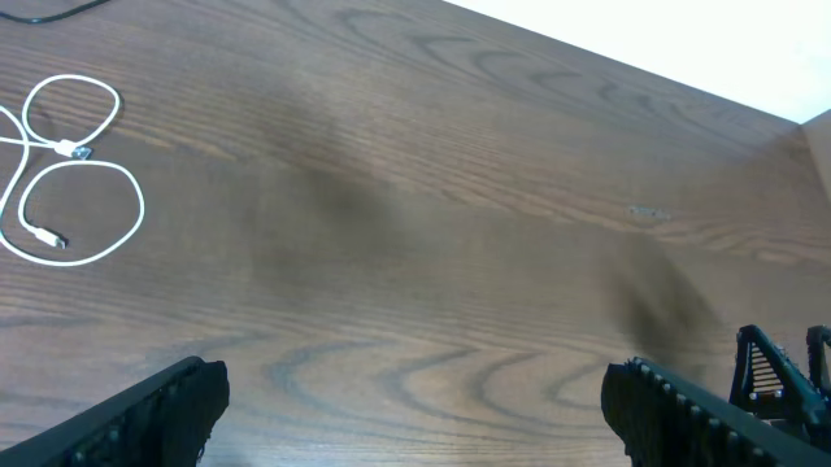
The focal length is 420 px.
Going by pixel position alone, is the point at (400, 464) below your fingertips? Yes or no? Yes.
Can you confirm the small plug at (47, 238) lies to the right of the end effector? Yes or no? No.
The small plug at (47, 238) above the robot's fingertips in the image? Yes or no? Yes.
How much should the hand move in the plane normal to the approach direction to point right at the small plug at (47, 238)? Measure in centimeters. left 32.7, down 9.3
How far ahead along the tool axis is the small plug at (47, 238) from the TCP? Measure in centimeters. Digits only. 25.7
